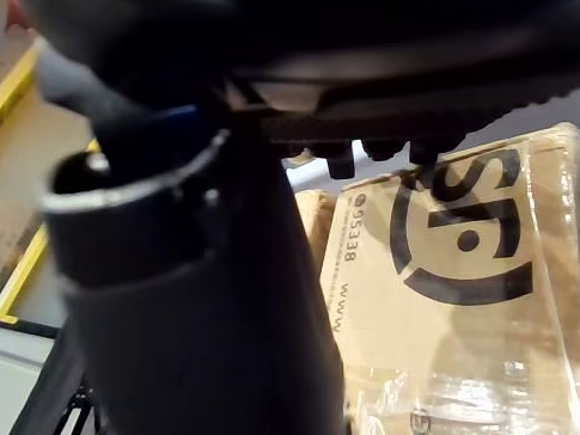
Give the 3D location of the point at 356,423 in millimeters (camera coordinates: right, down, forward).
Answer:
(21, 65, 112)

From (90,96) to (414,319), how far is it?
105 mm

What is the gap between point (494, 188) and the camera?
4.59 inches

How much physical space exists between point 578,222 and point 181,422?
0.370 ft

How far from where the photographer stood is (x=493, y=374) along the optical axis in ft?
0.314

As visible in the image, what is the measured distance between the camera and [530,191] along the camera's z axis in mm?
109

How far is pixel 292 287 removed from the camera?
6.7 cm

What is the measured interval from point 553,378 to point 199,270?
9.5 cm

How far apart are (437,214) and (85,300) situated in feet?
0.358

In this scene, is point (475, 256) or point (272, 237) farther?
point (475, 256)

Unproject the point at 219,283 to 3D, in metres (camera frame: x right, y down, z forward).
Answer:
(-0.010, 0.010, 0.053)

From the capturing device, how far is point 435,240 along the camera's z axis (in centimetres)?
12.2

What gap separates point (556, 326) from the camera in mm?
92

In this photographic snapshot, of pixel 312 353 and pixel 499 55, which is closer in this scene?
pixel 499 55

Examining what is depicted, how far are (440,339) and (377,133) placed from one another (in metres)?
0.075

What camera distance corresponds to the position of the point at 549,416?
8.5 cm

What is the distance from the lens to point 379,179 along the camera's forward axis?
14.8cm

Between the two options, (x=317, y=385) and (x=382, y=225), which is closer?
(x=317, y=385)

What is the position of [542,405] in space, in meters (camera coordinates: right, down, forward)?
(0.064, 0.048, 0.087)

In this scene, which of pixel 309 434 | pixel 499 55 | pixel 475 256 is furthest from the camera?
pixel 475 256

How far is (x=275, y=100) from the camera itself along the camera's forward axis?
56 mm

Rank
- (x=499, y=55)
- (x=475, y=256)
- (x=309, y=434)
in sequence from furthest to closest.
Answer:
(x=475, y=256), (x=309, y=434), (x=499, y=55)

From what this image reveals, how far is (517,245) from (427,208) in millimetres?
33
